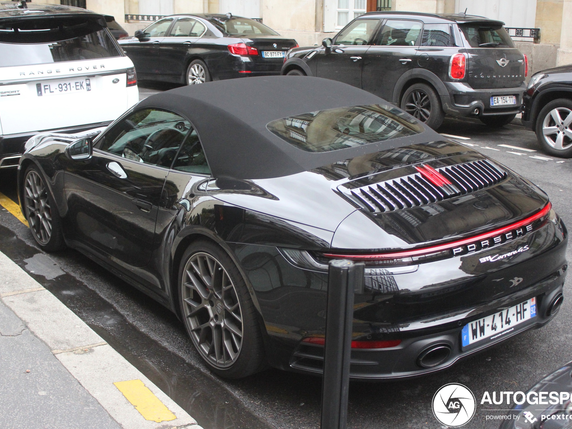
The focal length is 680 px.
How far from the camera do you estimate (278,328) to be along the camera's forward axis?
3070mm

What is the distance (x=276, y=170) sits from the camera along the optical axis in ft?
11.1

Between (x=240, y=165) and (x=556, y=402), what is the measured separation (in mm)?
1857

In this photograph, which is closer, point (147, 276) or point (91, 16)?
point (147, 276)

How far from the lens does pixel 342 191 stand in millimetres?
3139

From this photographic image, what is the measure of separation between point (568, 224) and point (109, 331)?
12.9 feet

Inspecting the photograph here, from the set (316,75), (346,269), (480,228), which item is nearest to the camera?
(346,269)

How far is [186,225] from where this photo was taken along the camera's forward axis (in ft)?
11.5

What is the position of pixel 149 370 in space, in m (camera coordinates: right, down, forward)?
(-0.72, 0.83, 3.62)

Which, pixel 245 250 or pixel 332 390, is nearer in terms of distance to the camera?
pixel 332 390

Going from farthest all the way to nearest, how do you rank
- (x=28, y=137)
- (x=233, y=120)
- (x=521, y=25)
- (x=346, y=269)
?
1. (x=521, y=25)
2. (x=28, y=137)
3. (x=233, y=120)
4. (x=346, y=269)

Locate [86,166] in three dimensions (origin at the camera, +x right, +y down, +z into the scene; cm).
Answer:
(-134, -32, 456)

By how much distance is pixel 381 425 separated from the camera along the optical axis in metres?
3.12

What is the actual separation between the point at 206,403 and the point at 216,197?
1.01 metres

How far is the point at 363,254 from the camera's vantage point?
2.86m

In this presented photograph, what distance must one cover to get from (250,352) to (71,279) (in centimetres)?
212

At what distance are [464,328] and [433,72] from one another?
7.23 metres

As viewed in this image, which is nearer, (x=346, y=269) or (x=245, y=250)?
(x=346, y=269)

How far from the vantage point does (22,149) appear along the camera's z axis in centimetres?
624

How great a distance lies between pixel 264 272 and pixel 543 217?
4.63ft

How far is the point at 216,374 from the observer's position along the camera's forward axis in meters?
3.56

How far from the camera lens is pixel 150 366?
3666 millimetres

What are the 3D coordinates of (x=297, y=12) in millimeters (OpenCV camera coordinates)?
(336, -5742, 19385)
